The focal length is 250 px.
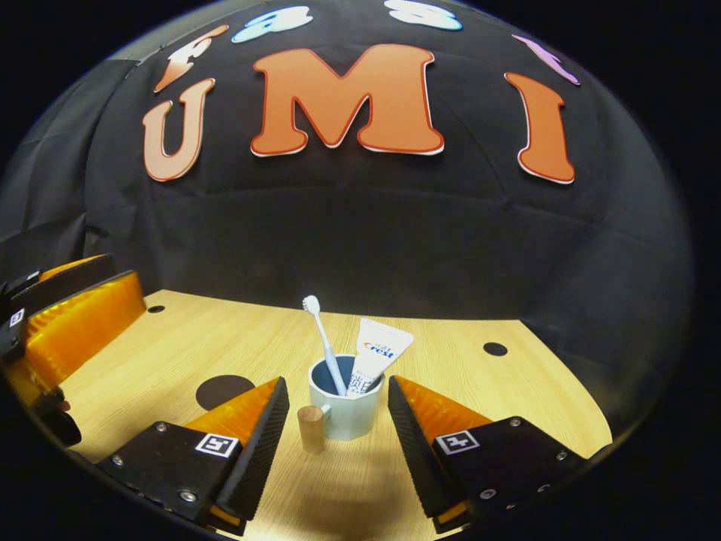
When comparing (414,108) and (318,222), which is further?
(318,222)

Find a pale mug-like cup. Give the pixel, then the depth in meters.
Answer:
(342,417), 0.185 meters

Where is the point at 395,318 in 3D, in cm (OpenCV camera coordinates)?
(7.6, 11.6, 50.2)

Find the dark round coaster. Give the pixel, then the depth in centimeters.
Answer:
(223,391), 24.5 centimeters

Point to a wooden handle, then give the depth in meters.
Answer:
[311, 429], 0.153 meters

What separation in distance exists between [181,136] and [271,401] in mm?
599

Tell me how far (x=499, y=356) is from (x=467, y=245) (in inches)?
9.34

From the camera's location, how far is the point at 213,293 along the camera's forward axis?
53.8cm

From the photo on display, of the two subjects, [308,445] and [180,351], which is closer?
[308,445]

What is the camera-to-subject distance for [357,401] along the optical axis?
180 millimetres

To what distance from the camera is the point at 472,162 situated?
344 mm

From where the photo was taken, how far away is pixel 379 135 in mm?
340

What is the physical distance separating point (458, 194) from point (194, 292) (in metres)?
0.683

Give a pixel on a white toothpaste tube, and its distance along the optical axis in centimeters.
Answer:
[380,354], 18.1 centimeters

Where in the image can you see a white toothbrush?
(333, 369)

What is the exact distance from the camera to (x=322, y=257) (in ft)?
1.519

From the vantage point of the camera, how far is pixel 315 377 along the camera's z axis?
8.61 inches

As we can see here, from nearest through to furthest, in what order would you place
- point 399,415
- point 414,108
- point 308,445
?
point 399,415, point 308,445, point 414,108

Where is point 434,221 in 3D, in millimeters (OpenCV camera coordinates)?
(132, -99, 407)

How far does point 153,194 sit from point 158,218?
0.256 feet

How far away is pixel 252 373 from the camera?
0.974 feet

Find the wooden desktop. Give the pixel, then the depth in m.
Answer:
(452, 361), 0.349 m

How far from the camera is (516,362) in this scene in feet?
1.081
